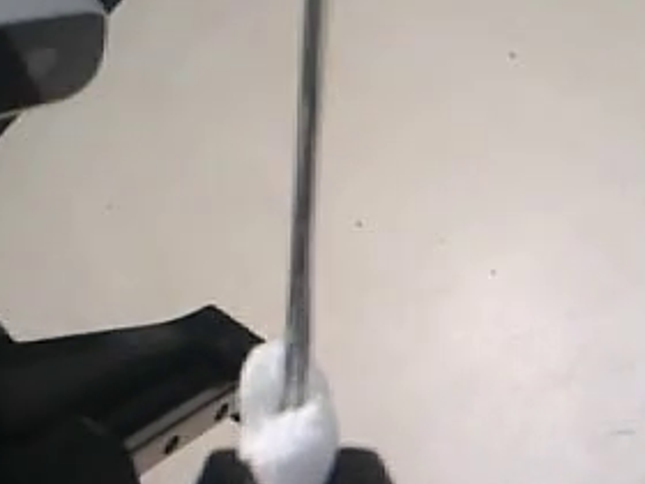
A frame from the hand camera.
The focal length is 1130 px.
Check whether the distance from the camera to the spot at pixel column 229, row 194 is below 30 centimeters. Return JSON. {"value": false}
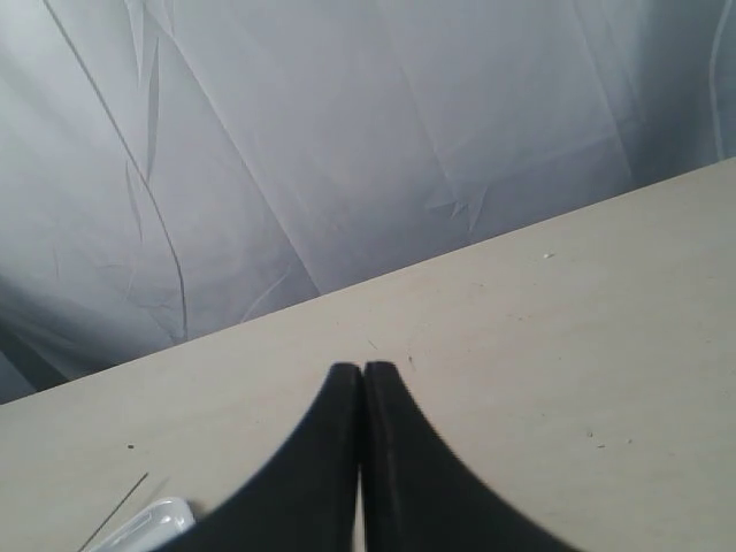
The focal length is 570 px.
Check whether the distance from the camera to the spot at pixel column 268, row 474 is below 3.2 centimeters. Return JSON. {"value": false}
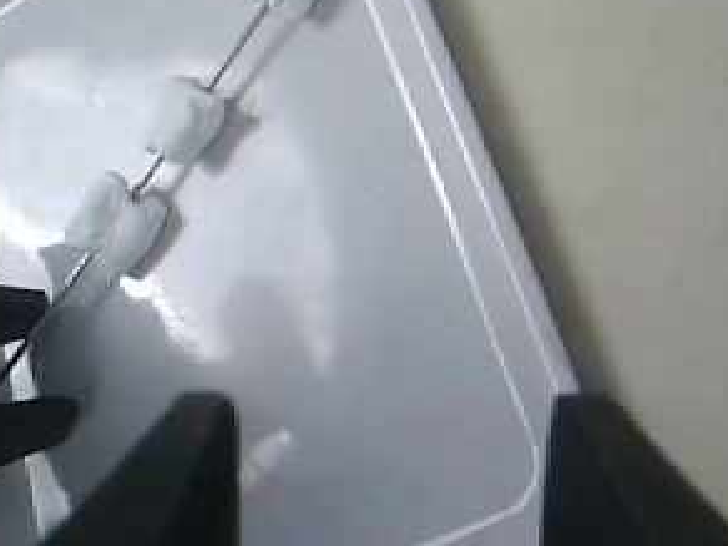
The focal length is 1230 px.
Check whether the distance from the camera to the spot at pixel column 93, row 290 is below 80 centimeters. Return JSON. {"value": true}
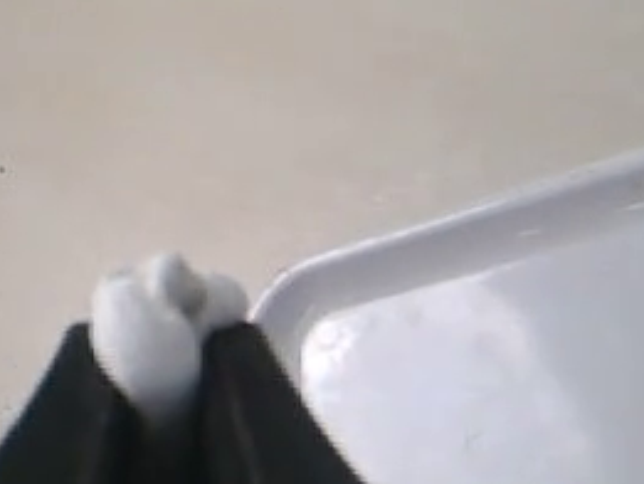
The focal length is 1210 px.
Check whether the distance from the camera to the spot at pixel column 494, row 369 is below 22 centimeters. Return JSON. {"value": false}
